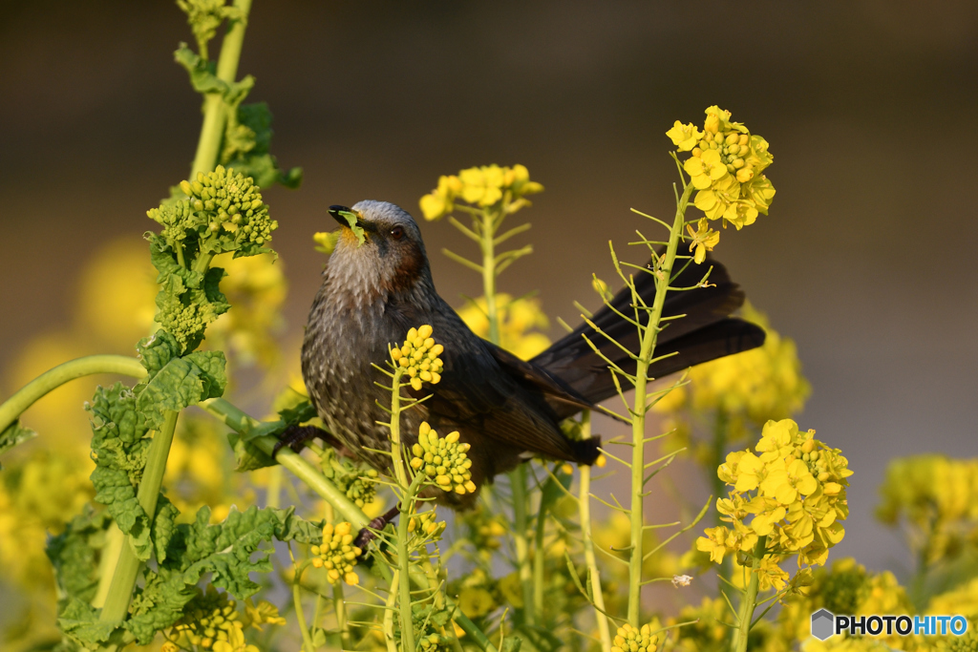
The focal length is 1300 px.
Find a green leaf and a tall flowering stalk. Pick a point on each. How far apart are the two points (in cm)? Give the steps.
Green leaf: pixel (211, 559), depth ≈ 66.4 cm
Tall flowering stalk: pixel (718, 200), depth ≈ 61.6 cm
Gap in the image plane ≈ 30.8 cm
Depth gap = 66.4 - 61.6 = 4.8 cm
Total distance = sqrt(gap in the image plane^2 + depth gap^2) = sqrt(30.8^2 + 4.8^2) = 31.2 cm
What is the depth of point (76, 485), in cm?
83.5
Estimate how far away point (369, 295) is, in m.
0.944
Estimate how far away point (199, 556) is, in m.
0.675
